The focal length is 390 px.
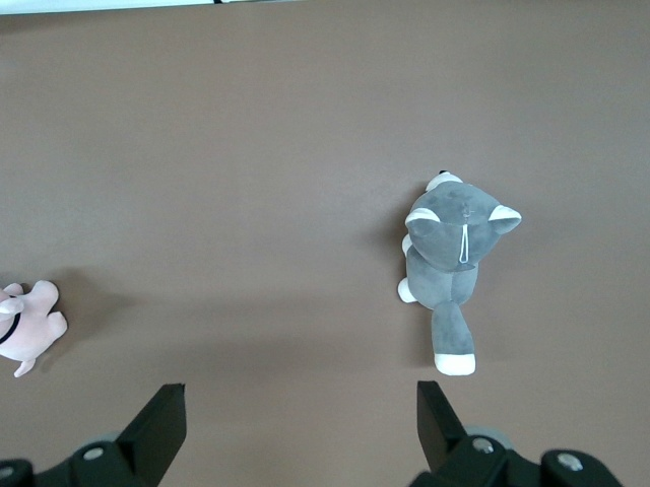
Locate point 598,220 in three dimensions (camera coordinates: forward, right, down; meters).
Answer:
(0.618, 0.430, -0.039)

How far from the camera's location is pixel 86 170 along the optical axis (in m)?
0.633

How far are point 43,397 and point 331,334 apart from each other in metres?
0.488

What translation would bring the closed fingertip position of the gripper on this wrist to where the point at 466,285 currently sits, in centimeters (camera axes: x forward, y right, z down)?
(37.5, 20.2, -0.4)

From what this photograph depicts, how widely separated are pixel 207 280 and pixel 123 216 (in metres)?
0.172

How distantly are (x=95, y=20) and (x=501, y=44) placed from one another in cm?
65.0

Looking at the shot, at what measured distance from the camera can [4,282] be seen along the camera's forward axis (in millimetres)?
640

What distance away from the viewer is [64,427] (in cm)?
64.3

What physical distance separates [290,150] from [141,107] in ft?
0.828

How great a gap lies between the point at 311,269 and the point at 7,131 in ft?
1.783

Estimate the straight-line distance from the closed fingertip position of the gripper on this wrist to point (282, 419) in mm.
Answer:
525

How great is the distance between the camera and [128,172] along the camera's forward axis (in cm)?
63.1

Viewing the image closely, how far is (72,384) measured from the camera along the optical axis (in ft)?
2.104

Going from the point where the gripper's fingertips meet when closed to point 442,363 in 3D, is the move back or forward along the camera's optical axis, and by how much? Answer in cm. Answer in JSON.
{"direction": "forward", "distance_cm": 35.6}

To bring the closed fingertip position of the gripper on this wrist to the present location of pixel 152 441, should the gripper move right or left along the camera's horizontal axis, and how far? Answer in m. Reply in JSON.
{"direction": "left", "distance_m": 0.043}

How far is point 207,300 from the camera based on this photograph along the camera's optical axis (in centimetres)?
63.3

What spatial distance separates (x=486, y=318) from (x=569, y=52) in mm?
439

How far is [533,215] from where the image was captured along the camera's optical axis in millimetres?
620

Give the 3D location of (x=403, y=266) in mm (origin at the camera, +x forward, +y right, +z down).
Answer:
(626, 121, 34)

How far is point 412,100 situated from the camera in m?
0.620

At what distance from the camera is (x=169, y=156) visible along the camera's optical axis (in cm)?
63.0

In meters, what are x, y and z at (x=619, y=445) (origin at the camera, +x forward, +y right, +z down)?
(0.624, 0.467, 0.322)
